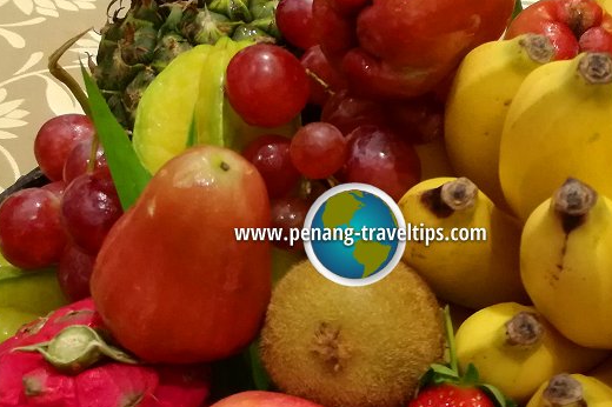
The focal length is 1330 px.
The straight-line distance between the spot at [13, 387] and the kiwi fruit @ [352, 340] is 11.5 centimeters.
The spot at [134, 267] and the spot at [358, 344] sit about 8.0 centimeters from each other.
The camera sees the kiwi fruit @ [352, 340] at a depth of 45.0 centimeters.
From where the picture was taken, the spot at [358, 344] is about 45.0 centimeters away.
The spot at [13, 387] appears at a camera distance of 44.7 centimeters.
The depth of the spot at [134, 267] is 44.6 centimeters.
